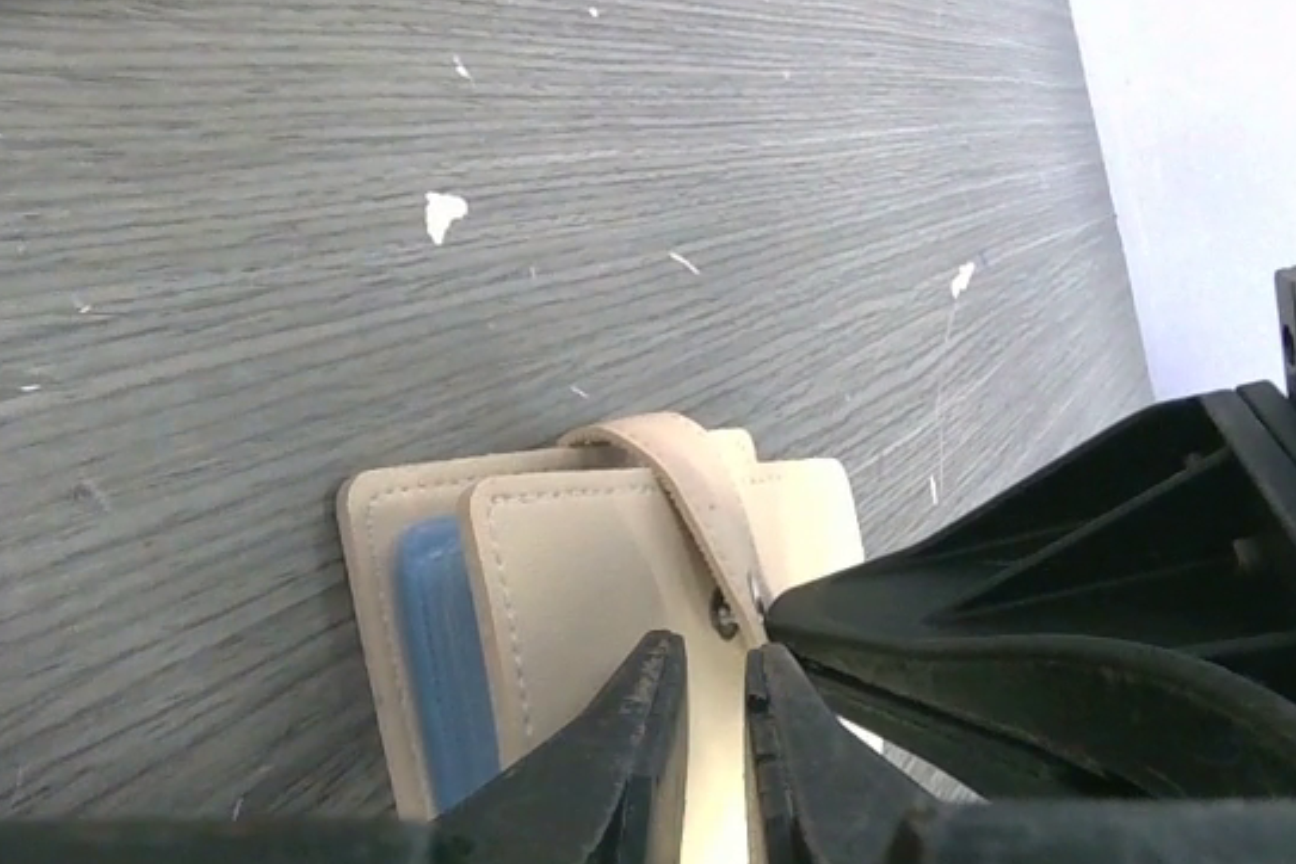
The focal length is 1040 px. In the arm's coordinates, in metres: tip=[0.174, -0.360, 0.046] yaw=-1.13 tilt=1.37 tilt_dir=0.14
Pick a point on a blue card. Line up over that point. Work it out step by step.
Blue card: at (440, 655)
Going straight down, the gripper lands at: (710, 664)
Error right in the picture ≈ -0.029 m
Error up in the picture ≈ -0.002 m
Picture right, in the arm's axes = (cos(yaw), sin(yaw)) = (cos(-1.13), sin(-1.13)) = (0.427, -0.904)
Picture up, in the arm's axes = (-sin(yaw), cos(yaw)) = (0.904, 0.427)
Move = error right * picture right + error up * picture up = -0.029 * (0.427, -0.904) + (-0.002) * (0.904, 0.427) = (-0.014, 0.025) m
Target = tip + move = (0.174, -0.360) + (-0.014, 0.025) = (0.160, -0.335) m
Distance to move = sqrt((-0.014)^2 + 0.025^2) = 0.029 m
Lined up already (within 0.02 m)? 0.029 >= 0.02, so no
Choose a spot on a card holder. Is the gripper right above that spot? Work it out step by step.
Card holder: at (552, 583)
Going straight down, the gripper lands at: (710, 664)
Error right in the picture ≈ -0.023 m
Error up in the picture ≈ 0.008 m
Picture right, in the arm's axes = (cos(yaw), sin(yaw)) = (cos(-1.13), sin(-1.13)) = (0.427, -0.904)
Picture up, in the arm's axes = (-sin(yaw), cos(yaw)) = (0.904, 0.427)
Move = error right * picture right + error up * picture up = -0.023 * (0.427, -0.904) + 0.008 * (0.904, 0.427) = (-0.003, 0.024) m
Target = tip + move = (0.174, -0.360) + (-0.003, 0.024) = (0.171, -0.336) m
Distance to move = sqrt((-0.003)^2 + 0.024^2) = 0.024 m
Lined up (within 0.02 m)? 0.024 >= 0.02, so no
